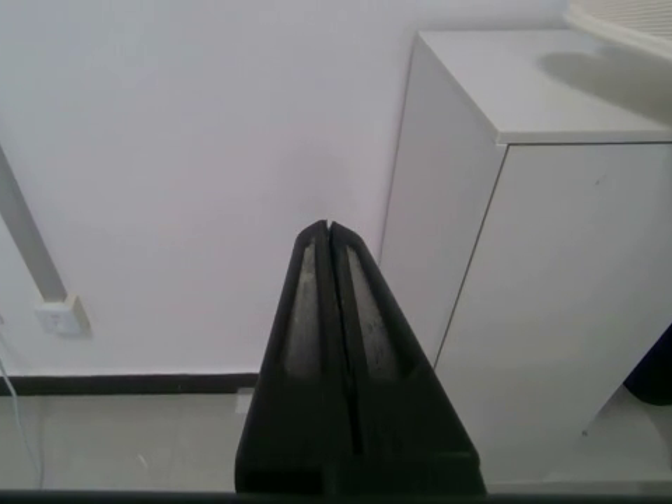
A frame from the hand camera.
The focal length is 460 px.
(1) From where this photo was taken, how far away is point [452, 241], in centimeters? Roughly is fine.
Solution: Around 44 centimeters.
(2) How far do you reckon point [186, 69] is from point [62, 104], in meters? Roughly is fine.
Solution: Around 0.17 meters.
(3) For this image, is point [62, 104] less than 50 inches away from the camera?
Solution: Yes.
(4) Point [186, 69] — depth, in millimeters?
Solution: Around 536 millimeters.
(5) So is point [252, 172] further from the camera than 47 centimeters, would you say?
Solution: Yes.
